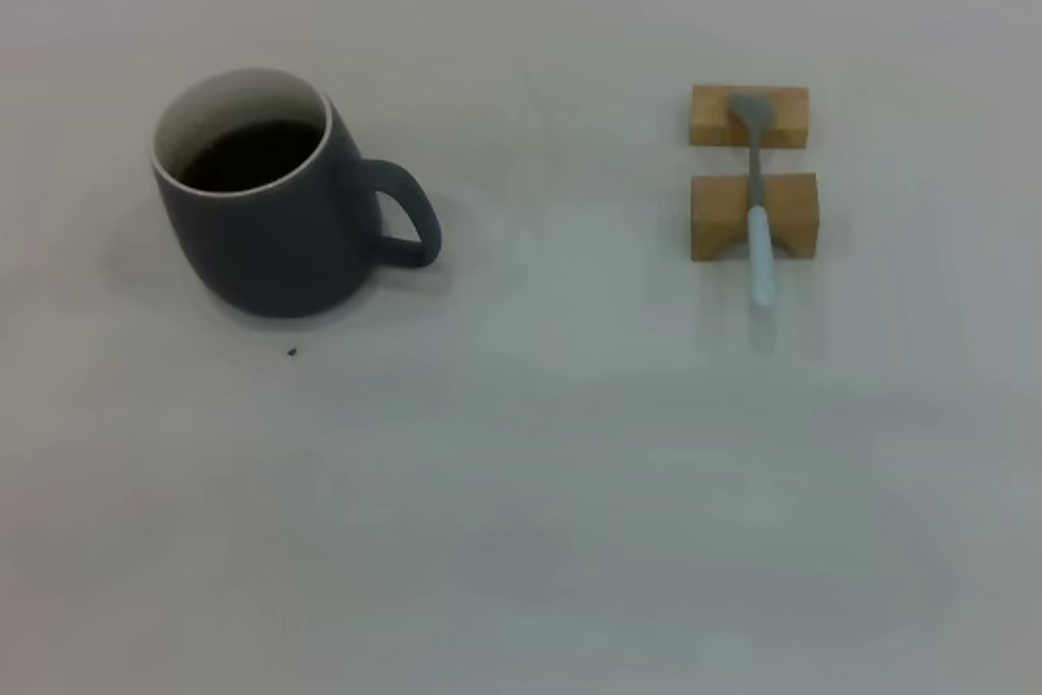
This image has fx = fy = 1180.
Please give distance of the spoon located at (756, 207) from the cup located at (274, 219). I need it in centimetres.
roughly 22.5 cm
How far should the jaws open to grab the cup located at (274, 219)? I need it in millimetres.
roughly 92 mm
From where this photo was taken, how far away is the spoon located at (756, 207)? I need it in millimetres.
roughly 576 mm
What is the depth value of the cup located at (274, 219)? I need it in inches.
roughly 20.9 in
